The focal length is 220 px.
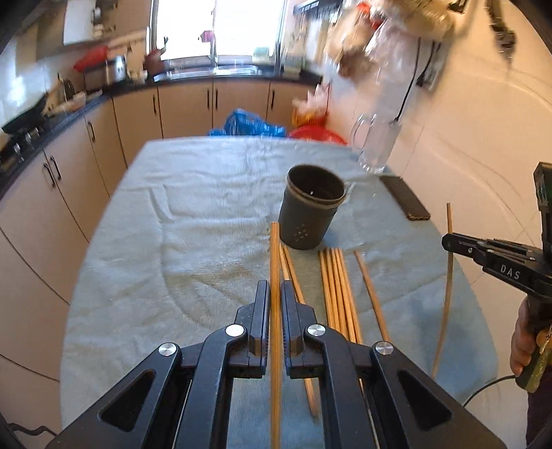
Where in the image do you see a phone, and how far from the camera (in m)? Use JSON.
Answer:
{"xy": [406, 201], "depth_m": 0.455}

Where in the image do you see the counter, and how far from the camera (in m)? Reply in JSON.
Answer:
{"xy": [207, 242], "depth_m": 0.308}

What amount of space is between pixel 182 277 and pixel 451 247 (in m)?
0.321

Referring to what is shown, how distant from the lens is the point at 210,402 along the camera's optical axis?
0.040 meters

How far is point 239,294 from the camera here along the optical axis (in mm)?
259

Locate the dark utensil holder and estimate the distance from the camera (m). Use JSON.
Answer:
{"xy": [311, 210], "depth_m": 0.268}

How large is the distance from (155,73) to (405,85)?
1.644 meters

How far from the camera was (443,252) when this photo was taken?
0.365 meters

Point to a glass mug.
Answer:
[375,146]

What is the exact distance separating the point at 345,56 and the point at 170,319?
1.176 metres

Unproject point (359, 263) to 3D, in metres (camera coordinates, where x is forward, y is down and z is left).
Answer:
(0.318, 0.060, -0.130)

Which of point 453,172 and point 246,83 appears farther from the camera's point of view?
point 246,83

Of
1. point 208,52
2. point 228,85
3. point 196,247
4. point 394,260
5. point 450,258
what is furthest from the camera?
point 208,52

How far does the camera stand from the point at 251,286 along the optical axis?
10.62 inches

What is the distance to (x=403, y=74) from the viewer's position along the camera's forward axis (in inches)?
20.44

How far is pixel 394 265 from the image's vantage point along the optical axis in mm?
325

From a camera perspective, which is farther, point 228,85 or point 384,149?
point 228,85

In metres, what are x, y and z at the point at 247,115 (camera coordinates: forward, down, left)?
(0.893, -0.489, 0.127)

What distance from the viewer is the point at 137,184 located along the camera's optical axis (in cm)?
38.1

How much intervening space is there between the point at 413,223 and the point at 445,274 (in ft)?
0.450

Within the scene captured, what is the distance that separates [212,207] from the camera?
1.186 ft
